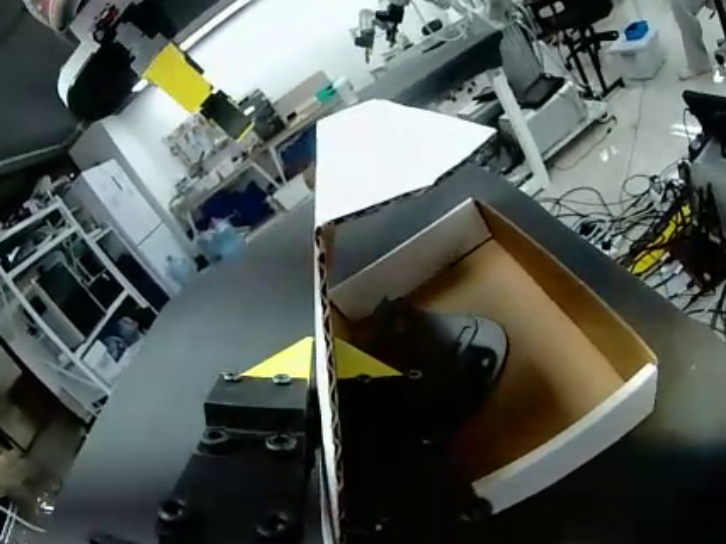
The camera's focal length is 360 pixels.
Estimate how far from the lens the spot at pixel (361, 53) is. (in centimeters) Approx. 416.2 centimeters
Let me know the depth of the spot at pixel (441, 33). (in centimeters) Approx. 316.5 centimeters
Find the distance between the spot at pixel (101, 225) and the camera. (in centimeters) Approx. 329.5 centimeters
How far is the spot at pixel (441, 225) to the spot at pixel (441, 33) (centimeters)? Approx. 389.7 centimeters
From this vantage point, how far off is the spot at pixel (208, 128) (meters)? Approx. 4.436 meters
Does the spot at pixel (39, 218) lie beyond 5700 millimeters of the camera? Nope
